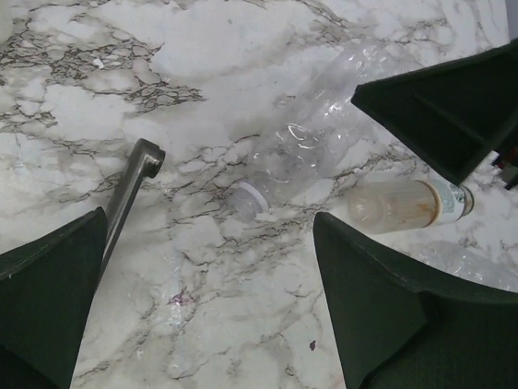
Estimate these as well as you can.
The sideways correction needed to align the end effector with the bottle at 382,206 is 16.0 cm to the right.
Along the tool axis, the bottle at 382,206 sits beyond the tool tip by 12.1 cm.
